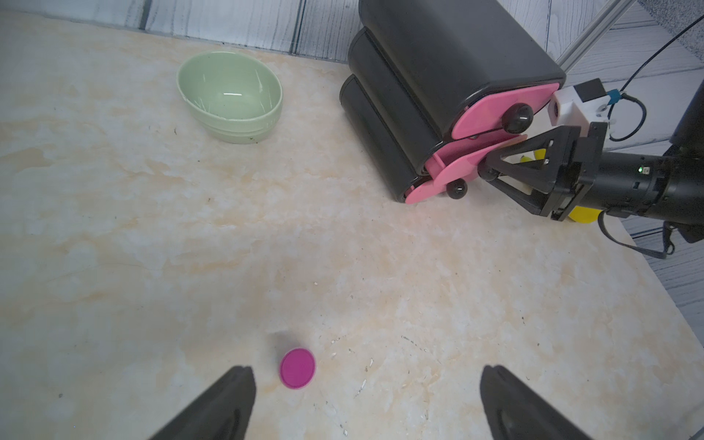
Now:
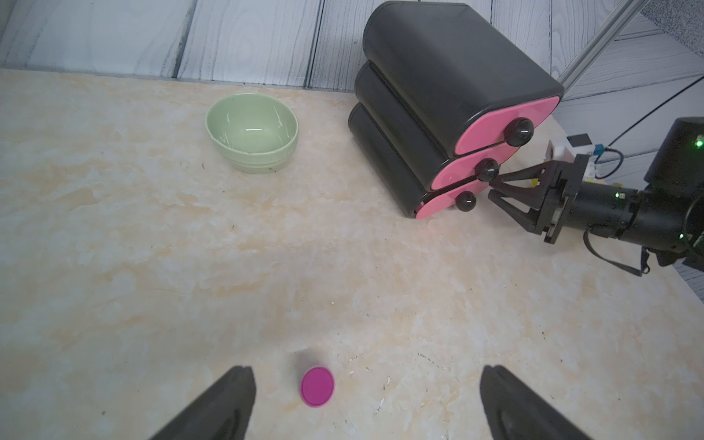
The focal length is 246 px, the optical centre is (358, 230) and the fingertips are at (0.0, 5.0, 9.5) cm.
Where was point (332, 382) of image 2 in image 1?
[313, 363]
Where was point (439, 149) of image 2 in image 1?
[433, 129]
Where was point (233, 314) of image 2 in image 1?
[208, 293]
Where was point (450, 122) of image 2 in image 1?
[447, 99]
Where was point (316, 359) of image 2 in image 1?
[297, 341]
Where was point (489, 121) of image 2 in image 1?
[488, 105]
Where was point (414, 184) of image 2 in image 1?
[405, 165]
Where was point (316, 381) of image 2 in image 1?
[297, 362]
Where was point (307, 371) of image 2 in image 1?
[287, 352]
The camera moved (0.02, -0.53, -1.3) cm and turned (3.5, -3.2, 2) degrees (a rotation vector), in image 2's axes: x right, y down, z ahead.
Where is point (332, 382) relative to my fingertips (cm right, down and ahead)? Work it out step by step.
Same point in image 1: (313, 363)
Lens distortion: small
Without the rotation = (313, 363) rotated by (-3.5, 3.2, -2) degrees = (331, 383)
Shift in x = 331 - 332 = -1 px, too small to triangulate
Estimated depth ≈ 23.1 cm
Right of the camera ≈ -2.5 cm
Down from the camera ≈ 13.3 cm
Offset = (right, down, depth) - fingertips = (-2.5, 13.3, 23.1) - (0.0, 5.0, 9.5) = (-2.5, 8.3, 13.6) cm
Between the fingers? no
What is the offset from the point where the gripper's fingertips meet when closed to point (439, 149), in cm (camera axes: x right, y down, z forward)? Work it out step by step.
Same point in image 1: (433, 129)
Lens distortion: small
Without the rotation = (433, 129) rotated by (-3.5, 3.2, -2) degrees = (443, 142)
Shift in y = 142 - 149 = -7 px, too small to triangulate
Estimated depth ≈ 28.7 cm
Right of the camera ≈ 9.4 cm
Down from the camera ≈ -8.9 cm
Offset = (right, down, depth) - fingertips = (9.4, -8.9, 28.7) - (0.0, 5.0, 9.5) = (9.4, -13.9, 19.2) cm
Between the fingers? no
